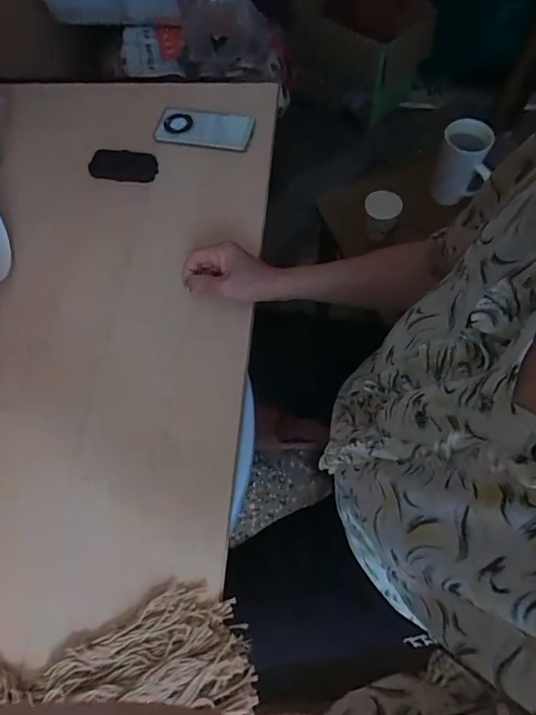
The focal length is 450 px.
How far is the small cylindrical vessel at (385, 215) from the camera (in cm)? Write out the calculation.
Edge pixels: (379, 190), (379, 241)
Physical size ≈ 10.2 cm
Size in the image = 241 - 190 = 51 px
Distance from the camera = focal length * physical size / size in the image = 450 * 10.2 / 51 = 90.0 cm
